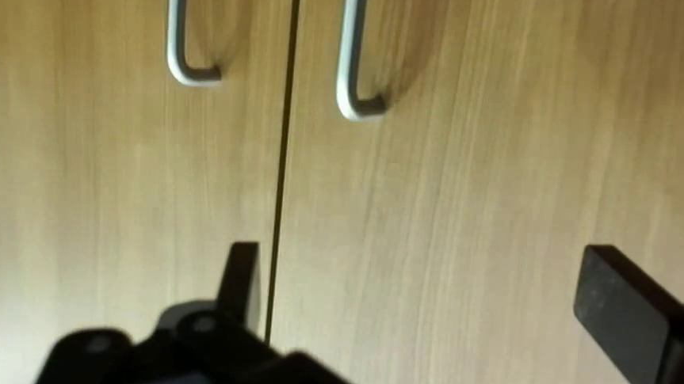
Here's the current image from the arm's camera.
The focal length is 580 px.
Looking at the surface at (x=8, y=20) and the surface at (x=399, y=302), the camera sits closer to the surface at (x=399, y=302).
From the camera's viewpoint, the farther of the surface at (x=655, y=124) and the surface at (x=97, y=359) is the surface at (x=655, y=124).
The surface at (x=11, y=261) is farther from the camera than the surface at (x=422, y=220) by 8.4 inches.
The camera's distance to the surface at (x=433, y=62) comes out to 10.3 inches.
